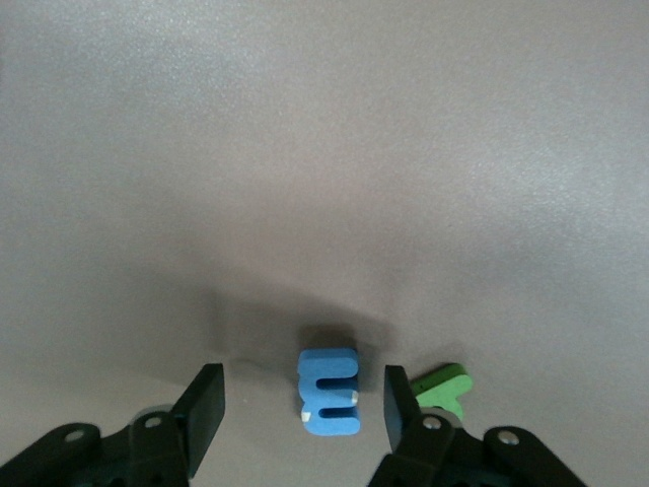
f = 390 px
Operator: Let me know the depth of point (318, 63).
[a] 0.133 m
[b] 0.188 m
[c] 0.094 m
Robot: a
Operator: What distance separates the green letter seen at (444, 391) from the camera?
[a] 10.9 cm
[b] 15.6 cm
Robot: b
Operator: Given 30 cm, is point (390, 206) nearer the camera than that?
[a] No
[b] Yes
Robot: b
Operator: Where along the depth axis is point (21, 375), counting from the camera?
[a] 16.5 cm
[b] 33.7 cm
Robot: a
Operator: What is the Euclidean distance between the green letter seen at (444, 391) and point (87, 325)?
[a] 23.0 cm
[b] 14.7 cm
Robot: b
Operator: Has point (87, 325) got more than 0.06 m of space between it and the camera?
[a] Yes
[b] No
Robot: a
